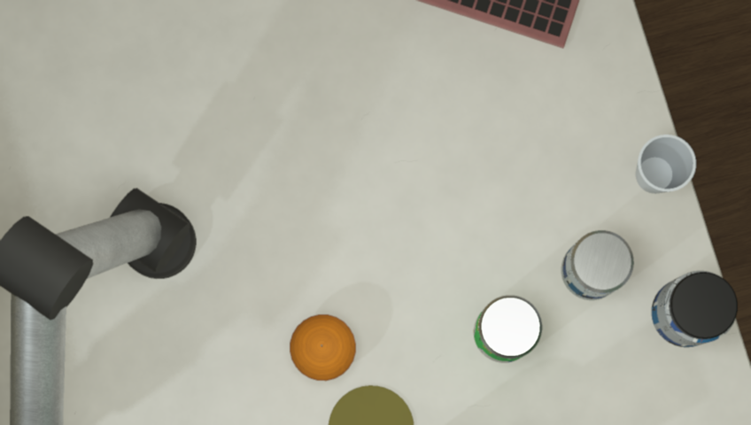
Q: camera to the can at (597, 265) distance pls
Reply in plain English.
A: The estimated depth of the can at (597, 265) from the camera is 1.95 m.
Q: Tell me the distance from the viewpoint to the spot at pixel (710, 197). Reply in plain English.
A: Along the camera's viewing axis, the spot at pixel (710, 197) is 3.02 m out.
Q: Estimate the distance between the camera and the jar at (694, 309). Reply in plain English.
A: The distance between the camera and the jar at (694, 309) comes out to 1.93 m.
